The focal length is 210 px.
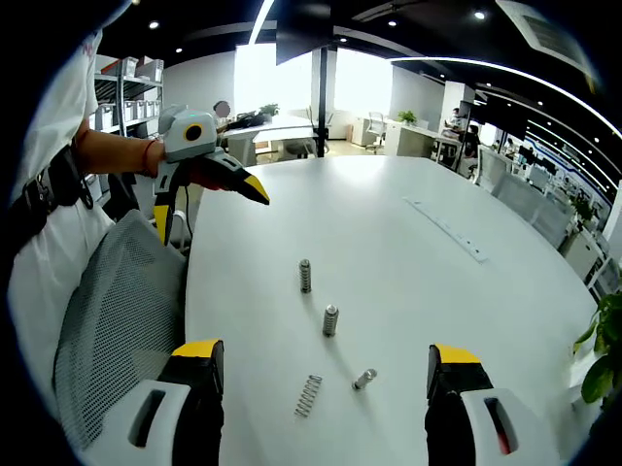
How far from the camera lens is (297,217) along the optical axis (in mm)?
458

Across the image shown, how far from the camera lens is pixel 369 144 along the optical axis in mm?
4053

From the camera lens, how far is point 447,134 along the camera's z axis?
311.9cm

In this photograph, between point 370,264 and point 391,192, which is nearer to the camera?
point 370,264

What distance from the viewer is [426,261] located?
1.190ft

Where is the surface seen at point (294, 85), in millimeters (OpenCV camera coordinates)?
(-509, -3297, 3187)

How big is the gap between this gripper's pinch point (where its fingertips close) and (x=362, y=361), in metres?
0.133

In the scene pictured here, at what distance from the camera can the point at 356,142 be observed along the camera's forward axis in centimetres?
420.3

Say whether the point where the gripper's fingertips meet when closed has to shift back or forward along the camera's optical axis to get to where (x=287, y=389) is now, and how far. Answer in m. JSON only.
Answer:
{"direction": "forward", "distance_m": 0.067}

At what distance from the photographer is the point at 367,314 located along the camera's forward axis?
0.277 meters

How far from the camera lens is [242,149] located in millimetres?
2017

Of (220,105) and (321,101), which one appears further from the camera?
(220,105)

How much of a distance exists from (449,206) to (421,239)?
270mm

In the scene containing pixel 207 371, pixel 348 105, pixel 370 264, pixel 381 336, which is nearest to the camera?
pixel 207 371

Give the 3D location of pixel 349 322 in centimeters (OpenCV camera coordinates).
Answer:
(4.0, 10.1, 26.7)

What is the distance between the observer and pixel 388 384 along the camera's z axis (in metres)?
0.198

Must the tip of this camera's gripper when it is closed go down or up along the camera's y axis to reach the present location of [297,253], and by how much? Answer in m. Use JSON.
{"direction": "up", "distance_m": 0.053}

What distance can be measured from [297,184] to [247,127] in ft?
7.002

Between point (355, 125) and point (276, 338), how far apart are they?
487.3 cm

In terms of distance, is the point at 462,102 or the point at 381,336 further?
the point at 462,102

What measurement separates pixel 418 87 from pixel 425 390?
6.194 meters

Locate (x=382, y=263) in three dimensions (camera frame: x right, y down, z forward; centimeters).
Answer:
(11.1, 2.6, 35.6)

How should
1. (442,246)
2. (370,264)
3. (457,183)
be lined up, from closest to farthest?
(370,264), (442,246), (457,183)

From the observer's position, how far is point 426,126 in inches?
144.32

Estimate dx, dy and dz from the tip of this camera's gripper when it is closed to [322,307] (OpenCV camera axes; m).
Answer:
(-0.001, 0.021, 0.159)

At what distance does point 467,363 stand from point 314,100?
15.291 feet

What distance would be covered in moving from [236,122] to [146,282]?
8.412 feet
